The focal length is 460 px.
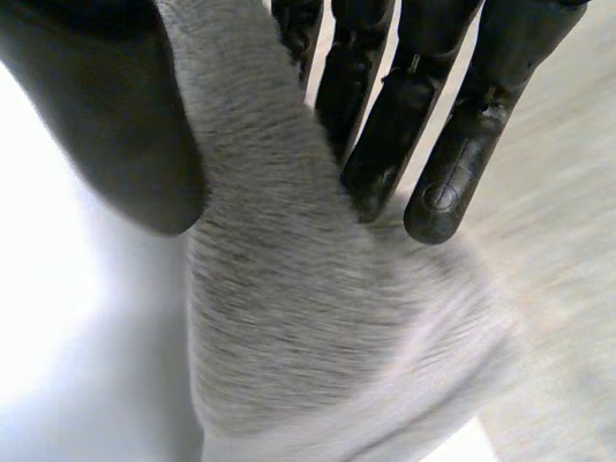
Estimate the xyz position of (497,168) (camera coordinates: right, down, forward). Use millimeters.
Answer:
(254, -83, 615)

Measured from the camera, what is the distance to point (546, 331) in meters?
0.57

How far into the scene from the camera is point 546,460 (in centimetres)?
55.8

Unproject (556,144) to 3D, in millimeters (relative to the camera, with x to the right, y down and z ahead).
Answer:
(311, -108, 576)

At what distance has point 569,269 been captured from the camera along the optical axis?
55.9 cm

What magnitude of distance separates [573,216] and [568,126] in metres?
0.11

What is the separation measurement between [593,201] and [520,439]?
0.31m

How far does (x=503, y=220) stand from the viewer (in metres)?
0.61

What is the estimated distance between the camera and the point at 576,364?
21.53 inches

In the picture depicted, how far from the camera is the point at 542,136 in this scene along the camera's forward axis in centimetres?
58.6

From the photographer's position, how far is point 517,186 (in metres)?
0.60

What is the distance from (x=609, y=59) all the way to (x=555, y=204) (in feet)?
0.59

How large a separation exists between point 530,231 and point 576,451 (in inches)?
10.53

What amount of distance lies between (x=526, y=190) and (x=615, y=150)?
0.10 meters

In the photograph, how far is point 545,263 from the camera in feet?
1.88

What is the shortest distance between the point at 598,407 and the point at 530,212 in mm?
242

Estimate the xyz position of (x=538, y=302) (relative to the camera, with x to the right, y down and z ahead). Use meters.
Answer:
(0.289, 0.090, 0.575)

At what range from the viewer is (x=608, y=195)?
541mm
